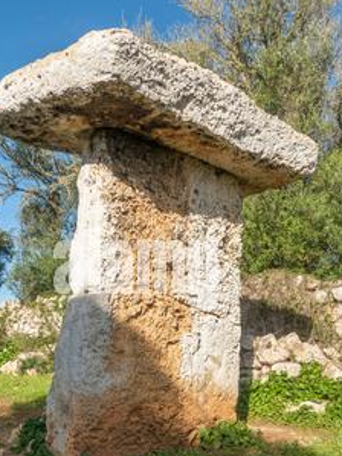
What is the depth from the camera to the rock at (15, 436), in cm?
733.6
